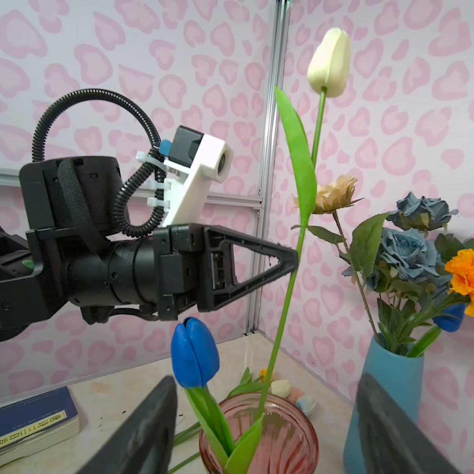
If this photo were flipped left-to-right, would the pink vase seen at column 287, row 448 be to the left or right of the blue tulip seen at column 195, row 356?
=> Left.
If the robot visits the cream-white tulip seen at column 329, row 63 first and then the blue tulip seen at column 195, row 356, which way does it travel between them, right or left?
=> Left.
Relative to the blue vase seen at column 395, row 371, does the cream-white tulip seen at column 329, row 63 belong to the foreground or the background of the shot?
=> The foreground.
If a level laser beam moves downward across the image from its top, which of the cream-white tulip seen at column 329, row 63 or the blue vase seen at column 395, row 371 does it cross first?
=> The cream-white tulip.
If someone pokes the right side of the blue vase seen at column 395, row 371 from the camera's perspective, does it slide farther or closer with respect to the pink vase seen at column 287, row 448?
=> Closer.
